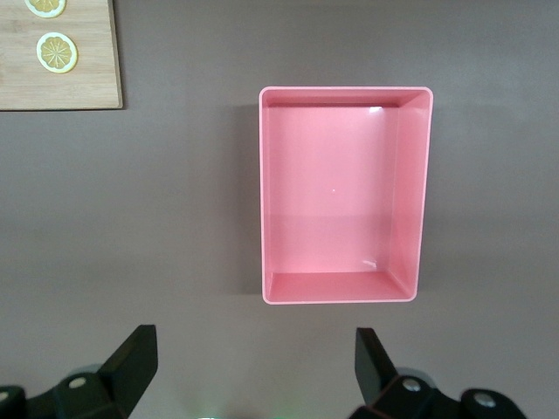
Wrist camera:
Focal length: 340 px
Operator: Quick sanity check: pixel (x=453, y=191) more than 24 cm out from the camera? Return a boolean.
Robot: True
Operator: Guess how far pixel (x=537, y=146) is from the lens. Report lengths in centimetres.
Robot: 58.0
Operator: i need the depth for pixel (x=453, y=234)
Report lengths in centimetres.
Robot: 60.9
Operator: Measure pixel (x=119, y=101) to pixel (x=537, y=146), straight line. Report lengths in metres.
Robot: 0.711
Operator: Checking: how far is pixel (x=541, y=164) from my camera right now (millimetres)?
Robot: 587
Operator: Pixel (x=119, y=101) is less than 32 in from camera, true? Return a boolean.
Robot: True
